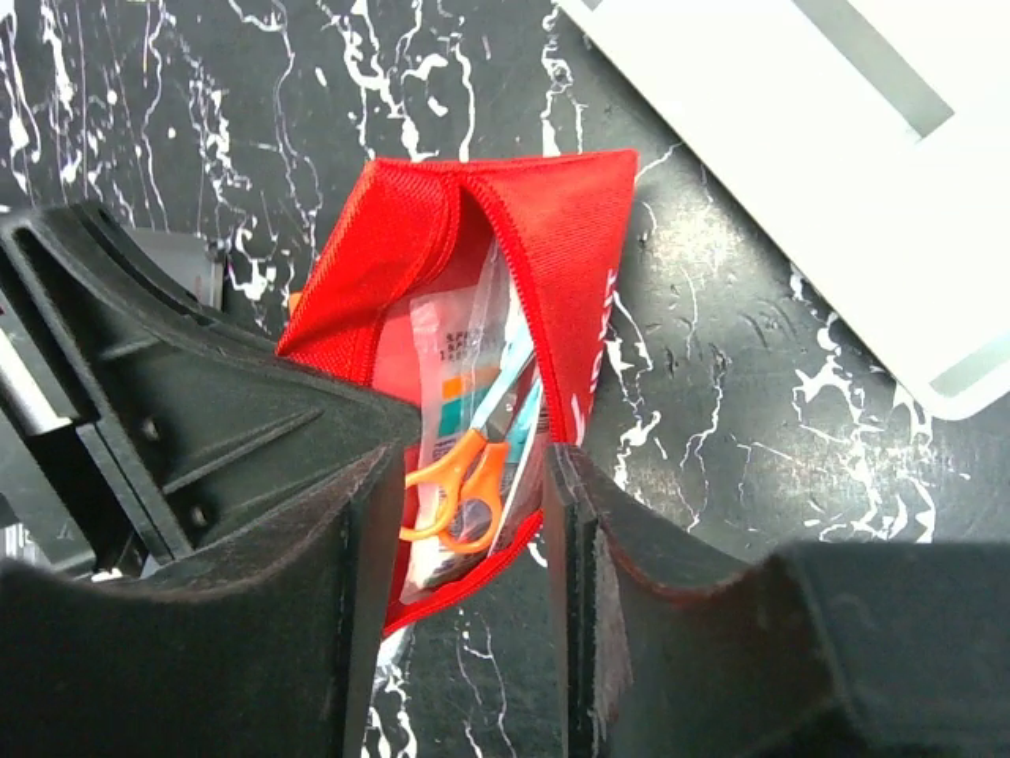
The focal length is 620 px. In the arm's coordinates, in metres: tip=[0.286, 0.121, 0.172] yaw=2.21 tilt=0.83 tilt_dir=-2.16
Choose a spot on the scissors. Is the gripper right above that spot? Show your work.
Scissors: pixel (493, 435)
Going straight down, the gripper lands at: (595, 385)
Error right in the image ≈ -0.017 m
Error up in the image ≈ -0.007 m
Image right, in the arm's axes = (cos(yaw), sin(yaw)) = (cos(2.21), sin(2.21)) = (-0.597, 0.803)
Image up, in the arm's axes = (-sin(yaw), cos(yaw)) = (-0.803, -0.597)
Move = error right * image right + error up * image up = -0.017 * (-0.597, 0.803) + (-0.007) * (-0.803, -0.597) = (0.016, -0.009) m
Goal = tip + move = (0.286, 0.121) + (0.016, -0.009) = (0.302, 0.112) m
Length of the move = sqrt(0.016^2 + (-0.009)^2) = 0.018 m
Lined up (within 0.02 m)? 0.018 < 0.02, so yes
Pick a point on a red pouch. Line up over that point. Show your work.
Red pouch: pixel (415, 232)
Going straight down, the gripper lands at: (595, 385)
Error right in the image ≈ -0.022 m
Error up in the image ≈ 0.055 m
Image right, in the arm's axes = (cos(yaw), sin(yaw)) = (cos(2.21), sin(2.21)) = (-0.597, 0.803)
Image up, in the arm's axes = (-sin(yaw), cos(yaw)) = (-0.803, -0.597)
Move = error right * image right + error up * image up = -0.022 * (-0.597, 0.803) + 0.055 * (-0.803, -0.597) = (-0.031, -0.051) m
Goal = tip + move = (0.286, 0.121) + (-0.031, -0.051) = (0.255, 0.070) m
Length of the move = sqrt((-0.031)^2 + (-0.051)^2) = 0.060 m
Lined up already (within 0.02 m)? 0.060 >= 0.02, so no
